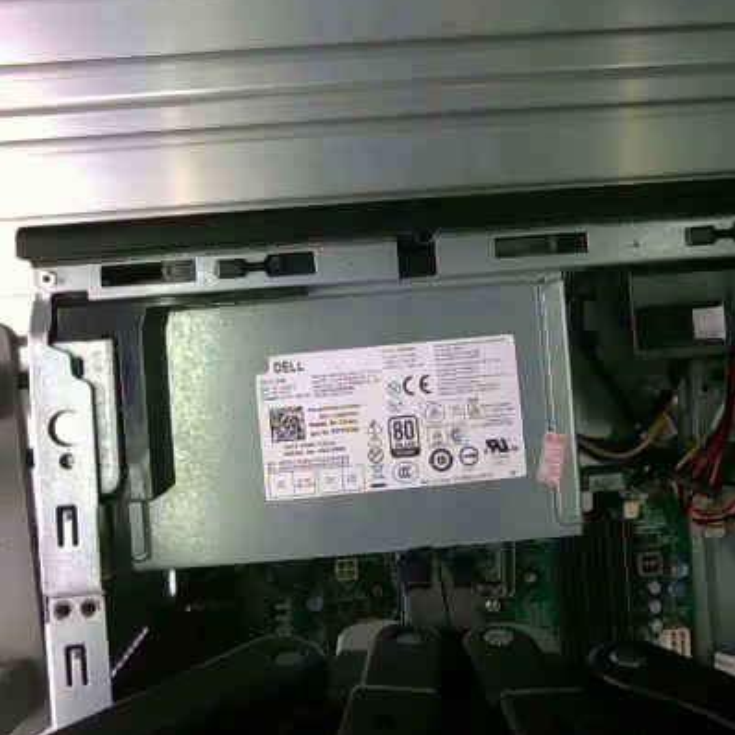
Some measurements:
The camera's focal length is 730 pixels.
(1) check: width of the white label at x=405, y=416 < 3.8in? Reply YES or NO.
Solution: YES
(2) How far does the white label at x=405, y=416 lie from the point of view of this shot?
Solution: 0.215m
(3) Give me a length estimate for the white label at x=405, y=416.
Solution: 0.077m
